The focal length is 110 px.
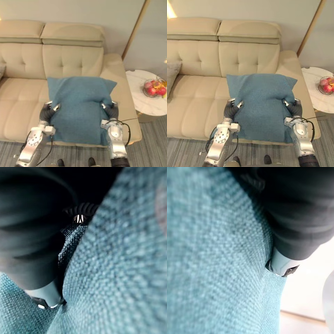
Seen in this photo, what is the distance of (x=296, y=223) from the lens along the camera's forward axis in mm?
74

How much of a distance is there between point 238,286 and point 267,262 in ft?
0.110

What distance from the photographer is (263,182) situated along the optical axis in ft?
0.227

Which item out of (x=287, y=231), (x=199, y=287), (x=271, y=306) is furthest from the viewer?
(x=271, y=306)

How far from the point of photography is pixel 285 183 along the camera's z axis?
0.060 meters

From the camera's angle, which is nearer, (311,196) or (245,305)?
(311,196)

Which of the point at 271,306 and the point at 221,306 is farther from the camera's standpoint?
the point at 271,306

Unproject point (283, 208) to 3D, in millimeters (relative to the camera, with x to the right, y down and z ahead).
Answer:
(20, -25, 67)

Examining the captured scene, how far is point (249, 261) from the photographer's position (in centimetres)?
8.1

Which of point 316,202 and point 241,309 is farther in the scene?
point 241,309

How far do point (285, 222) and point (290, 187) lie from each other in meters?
0.020

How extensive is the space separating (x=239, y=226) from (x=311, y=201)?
0.140 feet

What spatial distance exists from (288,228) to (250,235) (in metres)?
0.027

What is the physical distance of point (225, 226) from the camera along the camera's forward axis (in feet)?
0.208

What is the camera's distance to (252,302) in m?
0.093

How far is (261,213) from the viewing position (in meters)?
0.077

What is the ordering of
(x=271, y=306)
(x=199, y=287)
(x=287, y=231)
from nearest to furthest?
(x=199, y=287), (x=287, y=231), (x=271, y=306)

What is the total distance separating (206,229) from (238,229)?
0.018 meters

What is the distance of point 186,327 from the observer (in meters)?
0.052

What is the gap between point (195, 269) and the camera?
0.188ft

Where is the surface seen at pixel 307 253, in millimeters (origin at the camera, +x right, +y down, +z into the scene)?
(44, 2, 86)

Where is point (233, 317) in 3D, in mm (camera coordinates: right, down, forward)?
(-11, 43, 75)

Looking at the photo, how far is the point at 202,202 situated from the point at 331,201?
0.211 ft
